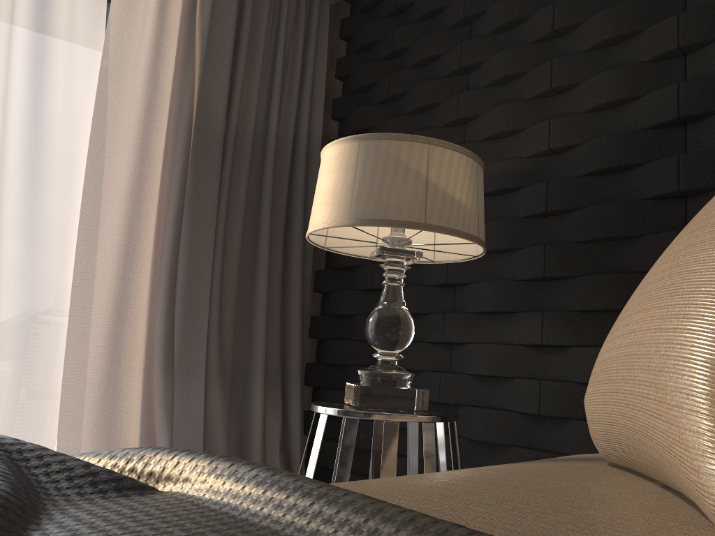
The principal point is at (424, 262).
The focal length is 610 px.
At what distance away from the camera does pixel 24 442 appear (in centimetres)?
35

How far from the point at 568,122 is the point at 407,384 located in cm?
94

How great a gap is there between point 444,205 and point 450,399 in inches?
32.7

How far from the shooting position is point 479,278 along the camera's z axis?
6.66 feet

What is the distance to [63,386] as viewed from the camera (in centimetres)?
196

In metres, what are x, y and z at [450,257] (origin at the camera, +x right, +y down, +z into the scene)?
(0.07, -0.01, 1.76)

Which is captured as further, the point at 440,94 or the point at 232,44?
the point at 232,44

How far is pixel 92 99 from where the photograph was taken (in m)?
2.11

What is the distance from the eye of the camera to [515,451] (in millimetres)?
1803

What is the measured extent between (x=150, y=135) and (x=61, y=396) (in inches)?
36.7

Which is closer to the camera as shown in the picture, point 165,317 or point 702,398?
point 702,398

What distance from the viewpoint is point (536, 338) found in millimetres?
1800

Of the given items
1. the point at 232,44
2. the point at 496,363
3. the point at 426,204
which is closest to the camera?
the point at 426,204

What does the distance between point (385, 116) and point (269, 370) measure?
45.1 inches

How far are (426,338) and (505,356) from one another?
362mm

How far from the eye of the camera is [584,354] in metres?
1.69

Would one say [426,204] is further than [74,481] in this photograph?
Yes

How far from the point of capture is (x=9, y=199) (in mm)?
1913

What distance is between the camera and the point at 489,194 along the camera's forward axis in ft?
6.75

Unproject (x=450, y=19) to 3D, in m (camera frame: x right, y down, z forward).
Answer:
(0.10, -0.92, 2.34)

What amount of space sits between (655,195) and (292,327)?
157 centimetres

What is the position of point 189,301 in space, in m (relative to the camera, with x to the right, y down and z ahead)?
(-0.87, 0.15, 2.26)

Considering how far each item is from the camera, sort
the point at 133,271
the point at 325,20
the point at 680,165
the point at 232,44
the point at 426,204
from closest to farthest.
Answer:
the point at 426,204 < the point at 680,165 < the point at 133,271 < the point at 232,44 < the point at 325,20
